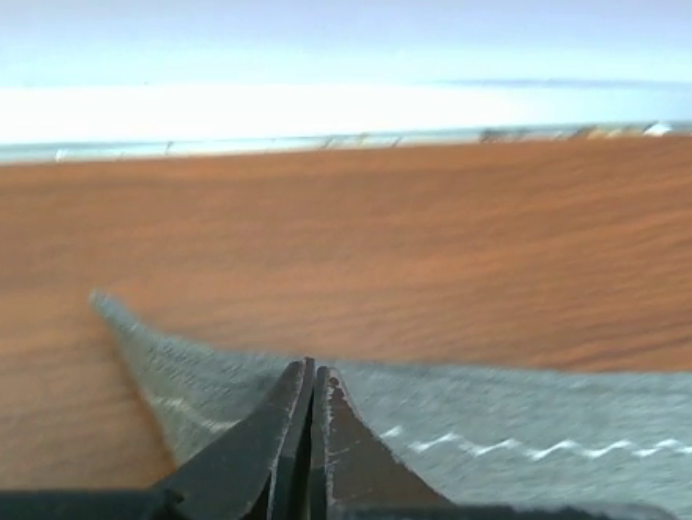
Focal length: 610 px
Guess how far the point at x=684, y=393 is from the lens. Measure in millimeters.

~236 millimeters.

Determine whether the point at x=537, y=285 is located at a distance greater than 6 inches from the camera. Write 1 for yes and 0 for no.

1

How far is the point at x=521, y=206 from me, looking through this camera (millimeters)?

~247 millimeters.

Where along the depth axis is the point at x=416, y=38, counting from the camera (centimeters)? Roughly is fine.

~24 centimeters.

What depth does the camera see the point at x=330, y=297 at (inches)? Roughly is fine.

~8 inches.

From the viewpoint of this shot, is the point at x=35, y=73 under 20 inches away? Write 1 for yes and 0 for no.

1

